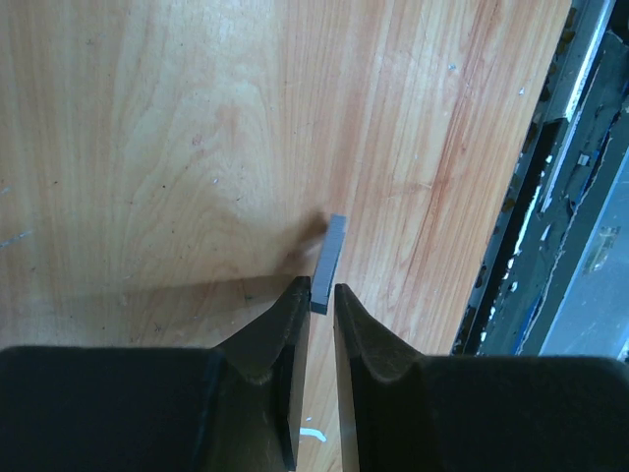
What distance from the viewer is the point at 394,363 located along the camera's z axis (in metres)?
0.072

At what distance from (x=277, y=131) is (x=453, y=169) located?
9.8 cm

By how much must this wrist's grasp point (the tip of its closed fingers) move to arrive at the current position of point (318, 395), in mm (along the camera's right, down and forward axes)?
(0, 57, 37)

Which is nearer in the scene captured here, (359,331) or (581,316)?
(359,331)

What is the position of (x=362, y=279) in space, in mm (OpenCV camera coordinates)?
(19, 18, 172)

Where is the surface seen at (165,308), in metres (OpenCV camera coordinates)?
(-0.049, 0.022, 0.121)

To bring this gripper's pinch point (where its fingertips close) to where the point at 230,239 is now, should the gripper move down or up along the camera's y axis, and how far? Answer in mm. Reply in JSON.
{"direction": "up", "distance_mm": 19}

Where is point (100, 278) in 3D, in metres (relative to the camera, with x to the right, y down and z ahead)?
(-0.061, 0.011, 0.106)

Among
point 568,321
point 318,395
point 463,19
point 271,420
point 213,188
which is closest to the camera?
point 271,420

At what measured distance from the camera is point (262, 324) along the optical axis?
0.319 ft

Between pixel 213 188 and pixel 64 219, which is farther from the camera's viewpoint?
pixel 213 188

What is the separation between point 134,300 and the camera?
114 millimetres

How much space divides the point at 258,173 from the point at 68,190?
0.052 meters

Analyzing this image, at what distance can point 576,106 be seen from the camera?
232 mm

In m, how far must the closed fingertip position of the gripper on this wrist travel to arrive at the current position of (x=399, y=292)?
0.061

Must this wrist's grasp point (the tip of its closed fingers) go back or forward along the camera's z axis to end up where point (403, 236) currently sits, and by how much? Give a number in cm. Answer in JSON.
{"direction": "forward", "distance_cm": 2.9}

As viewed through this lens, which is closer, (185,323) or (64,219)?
(64,219)

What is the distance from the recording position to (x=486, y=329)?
0.279m

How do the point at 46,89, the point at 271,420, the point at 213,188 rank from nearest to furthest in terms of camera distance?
the point at 271,420, the point at 46,89, the point at 213,188

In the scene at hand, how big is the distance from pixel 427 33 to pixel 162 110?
0.331 ft

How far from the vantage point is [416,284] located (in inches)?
7.85

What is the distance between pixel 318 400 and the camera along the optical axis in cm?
18.8

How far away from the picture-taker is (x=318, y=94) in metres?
0.125

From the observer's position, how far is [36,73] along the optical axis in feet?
0.270

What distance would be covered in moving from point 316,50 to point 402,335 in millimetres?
152

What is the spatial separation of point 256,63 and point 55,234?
0.230ft
